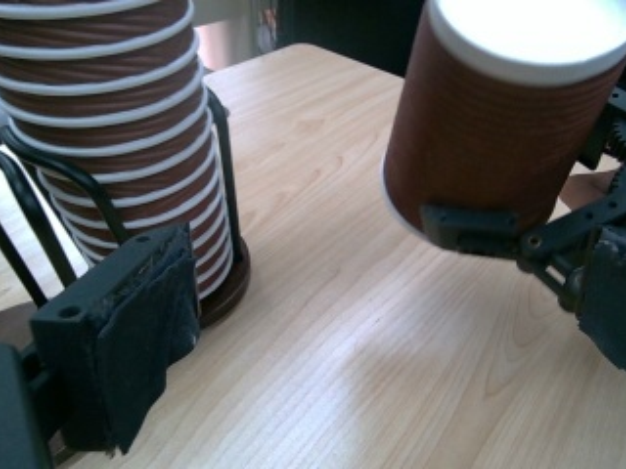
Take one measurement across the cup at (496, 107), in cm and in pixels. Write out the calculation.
True size ≈ 6.8 cm
Edges: (405, 84), (589, 131)
Size in pixels = sqrt((589 - 405)^2 + (131 - 84)^2) = 190 px
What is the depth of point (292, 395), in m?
0.243
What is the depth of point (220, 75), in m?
0.550
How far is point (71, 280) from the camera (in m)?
0.190
